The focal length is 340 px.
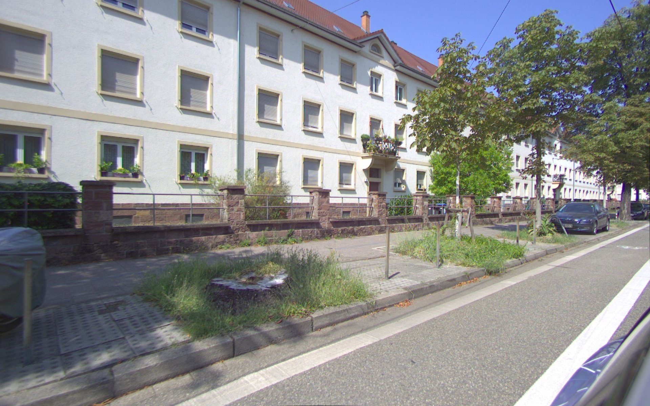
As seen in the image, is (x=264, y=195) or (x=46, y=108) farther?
(x=46, y=108)

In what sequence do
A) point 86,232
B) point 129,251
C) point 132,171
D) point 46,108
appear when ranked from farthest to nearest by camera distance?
point 132,171 → point 46,108 → point 129,251 → point 86,232

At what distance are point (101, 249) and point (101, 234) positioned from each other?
0.30m

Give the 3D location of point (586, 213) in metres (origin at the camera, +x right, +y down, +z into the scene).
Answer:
(12.54, 0.65, 15.82)

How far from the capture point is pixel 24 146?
425 inches

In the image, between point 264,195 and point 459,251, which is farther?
point 264,195

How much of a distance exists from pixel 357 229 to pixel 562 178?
47217 mm

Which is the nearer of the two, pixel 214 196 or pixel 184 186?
pixel 214 196

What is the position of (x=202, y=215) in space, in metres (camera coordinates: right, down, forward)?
(-5.05, 0.65, 14.35)

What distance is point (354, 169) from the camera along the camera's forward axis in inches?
807

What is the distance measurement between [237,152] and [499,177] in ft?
60.9

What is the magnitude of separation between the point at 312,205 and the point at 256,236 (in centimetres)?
247

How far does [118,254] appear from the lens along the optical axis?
7.08 metres

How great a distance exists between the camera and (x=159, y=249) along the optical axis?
300 inches

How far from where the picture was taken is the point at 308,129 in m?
18.1

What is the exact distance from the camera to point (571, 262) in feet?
26.8

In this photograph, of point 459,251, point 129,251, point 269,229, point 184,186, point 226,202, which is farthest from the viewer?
point 184,186

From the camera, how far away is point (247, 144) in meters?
15.7

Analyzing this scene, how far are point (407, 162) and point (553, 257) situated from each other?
50.9 feet

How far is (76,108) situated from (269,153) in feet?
25.6

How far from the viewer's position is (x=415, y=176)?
24.7m

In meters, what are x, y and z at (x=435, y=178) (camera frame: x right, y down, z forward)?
(8.45, -1.43, 24.81)

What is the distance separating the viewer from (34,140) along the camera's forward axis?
36.6ft
